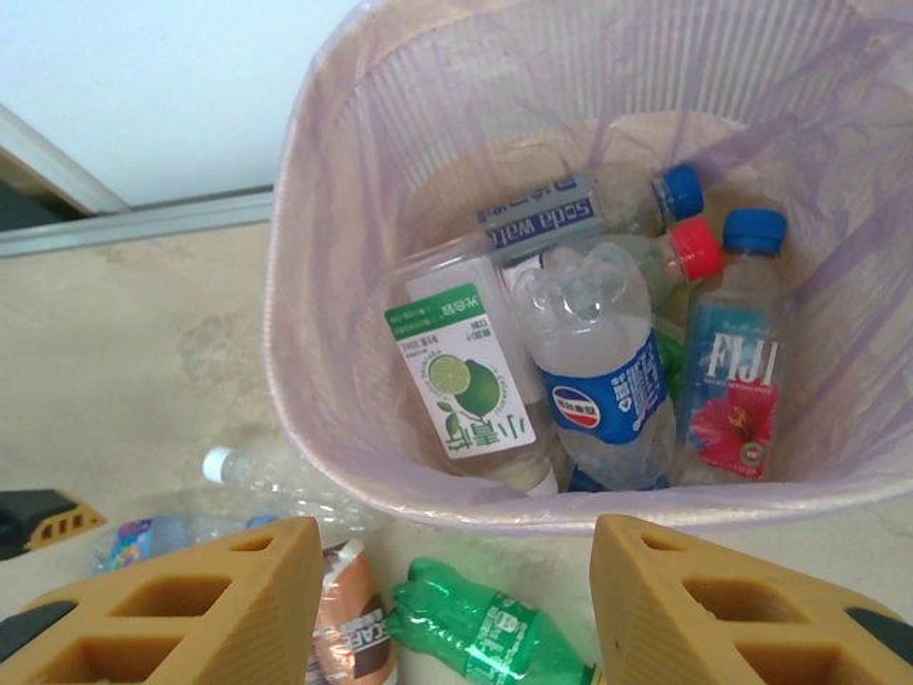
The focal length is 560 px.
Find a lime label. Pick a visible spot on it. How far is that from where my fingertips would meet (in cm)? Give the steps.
Where the fingertips would meet: pixel (457, 541), depth ≈ 9.4 cm
Lime label: pixel (445, 336), depth ≈ 29.0 cm
Forward = object depth - fingertip depth = 29.0 - 9.4 = 19.6 cm
Right of the fingertips ≈ -0.4 cm
Down from the fingertips ≈ -3.5 cm
Distance = sqrt(forward^2 + right^2 + down^2) = sqrt(19.6^2 + (-0.4)^2 + (-3.5)^2) = 19.9 cm
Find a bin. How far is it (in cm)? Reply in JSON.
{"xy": [438, 107], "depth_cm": 31.4}
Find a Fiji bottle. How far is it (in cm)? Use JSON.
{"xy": [739, 320], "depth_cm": 30.2}
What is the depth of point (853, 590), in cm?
37.7
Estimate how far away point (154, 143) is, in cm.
68.0
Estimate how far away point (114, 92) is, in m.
0.609
